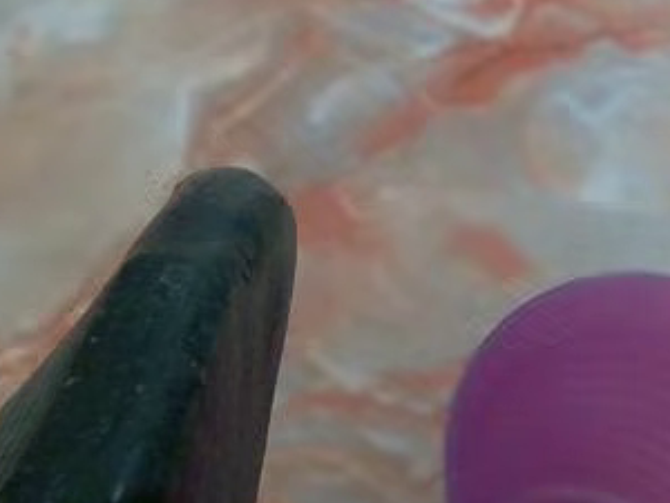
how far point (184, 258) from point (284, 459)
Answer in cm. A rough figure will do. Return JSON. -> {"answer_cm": 16}
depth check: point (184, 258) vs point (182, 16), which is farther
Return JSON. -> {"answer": "point (182, 16)"}
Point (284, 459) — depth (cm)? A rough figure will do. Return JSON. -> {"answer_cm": 24}
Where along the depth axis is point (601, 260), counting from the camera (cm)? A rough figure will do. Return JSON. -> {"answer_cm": 27}
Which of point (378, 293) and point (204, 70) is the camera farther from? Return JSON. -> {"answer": "point (204, 70)"}
